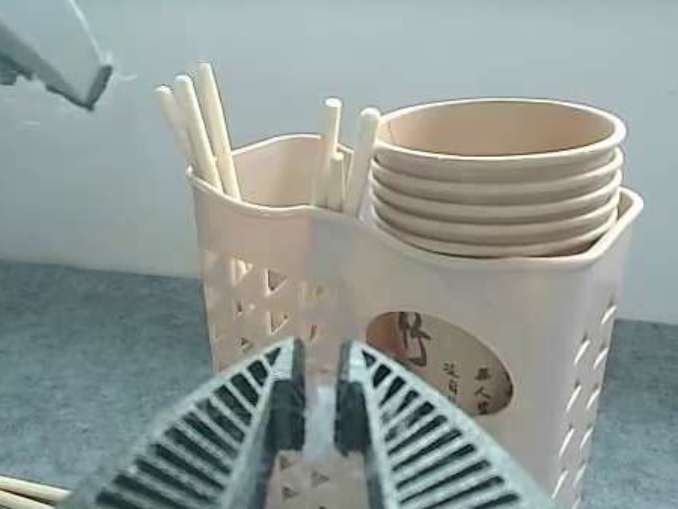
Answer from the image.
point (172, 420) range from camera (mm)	107
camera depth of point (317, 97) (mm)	461
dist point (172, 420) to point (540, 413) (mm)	123
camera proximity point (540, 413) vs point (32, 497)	point (540, 413)
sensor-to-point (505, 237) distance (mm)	178
